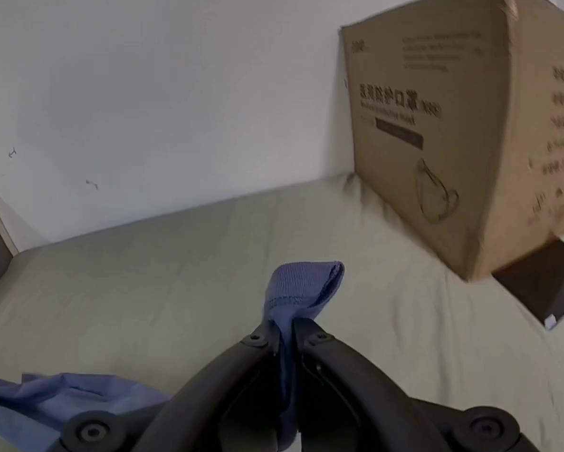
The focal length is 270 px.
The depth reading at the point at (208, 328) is 0.444 m.
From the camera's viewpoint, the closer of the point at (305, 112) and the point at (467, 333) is the point at (467, 333).
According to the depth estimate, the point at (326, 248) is 0.583 m from the camera.
